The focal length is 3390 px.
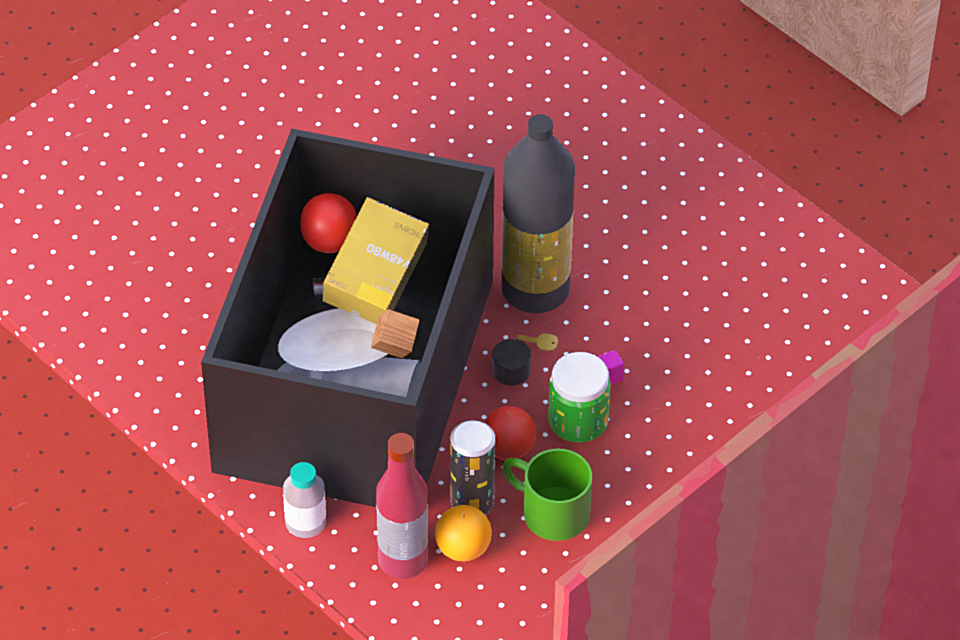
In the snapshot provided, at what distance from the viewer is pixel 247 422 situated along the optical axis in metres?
4.048

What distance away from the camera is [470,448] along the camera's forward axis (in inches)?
157.79

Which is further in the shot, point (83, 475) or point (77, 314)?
point (83, 475)

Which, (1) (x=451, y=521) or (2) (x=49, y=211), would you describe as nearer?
(1) (x=451, y=521)

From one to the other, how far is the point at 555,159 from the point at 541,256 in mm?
156

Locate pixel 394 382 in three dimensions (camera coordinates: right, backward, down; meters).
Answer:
(-0.104, -4.130, 0.076)

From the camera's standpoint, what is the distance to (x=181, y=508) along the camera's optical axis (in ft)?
16.717

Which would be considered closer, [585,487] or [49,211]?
[585,487]

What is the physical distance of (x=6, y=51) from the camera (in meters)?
5.680

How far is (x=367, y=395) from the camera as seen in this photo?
12.953 ft

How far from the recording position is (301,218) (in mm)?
4216

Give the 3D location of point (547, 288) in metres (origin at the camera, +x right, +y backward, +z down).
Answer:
(0.085, -4.273, -0.040)

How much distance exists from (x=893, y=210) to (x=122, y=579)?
4.584ft

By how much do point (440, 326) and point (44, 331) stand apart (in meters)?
0.572

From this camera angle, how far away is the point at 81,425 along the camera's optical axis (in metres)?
5.192

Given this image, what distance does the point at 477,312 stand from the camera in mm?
4264

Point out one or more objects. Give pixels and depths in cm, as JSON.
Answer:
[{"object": "plate", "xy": [329, 342], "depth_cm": 416.6}, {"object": "bottle", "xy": [402, 512], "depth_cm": 394.6}]

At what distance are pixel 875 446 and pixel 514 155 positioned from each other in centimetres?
59.3
